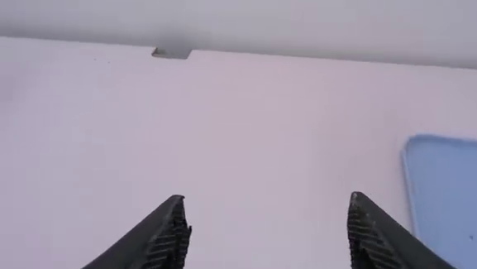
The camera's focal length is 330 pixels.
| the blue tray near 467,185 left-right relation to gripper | Right |
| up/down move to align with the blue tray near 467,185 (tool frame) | Down: 17.5 cm |
